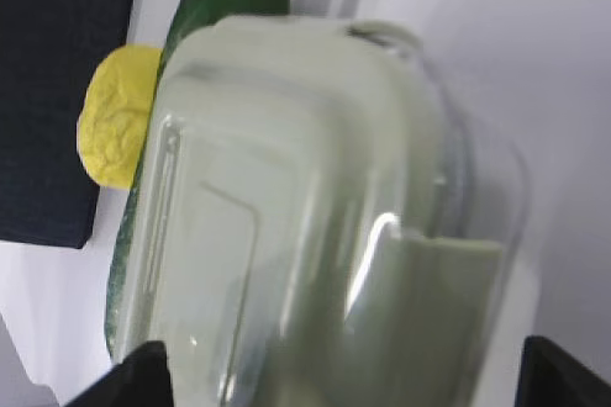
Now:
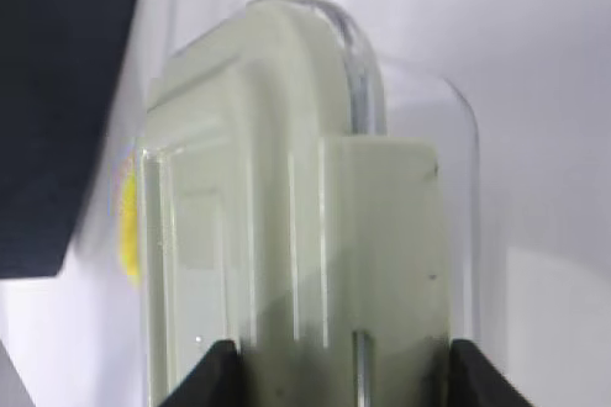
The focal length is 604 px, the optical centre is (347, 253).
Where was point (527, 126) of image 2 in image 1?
out of view
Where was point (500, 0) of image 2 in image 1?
out of view
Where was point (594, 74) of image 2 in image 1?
out of view
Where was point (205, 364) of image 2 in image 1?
on the gripper
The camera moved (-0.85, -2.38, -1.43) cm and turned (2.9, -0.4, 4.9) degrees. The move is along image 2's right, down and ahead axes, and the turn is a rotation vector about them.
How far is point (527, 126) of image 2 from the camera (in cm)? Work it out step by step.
Match in image 1: out of view, so can't triangulate
Depth ≈ 16.9 cm
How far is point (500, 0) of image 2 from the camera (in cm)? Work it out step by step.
Match in image 1: out of view, so can't triangulate
Depth ≈ 17.6 cm
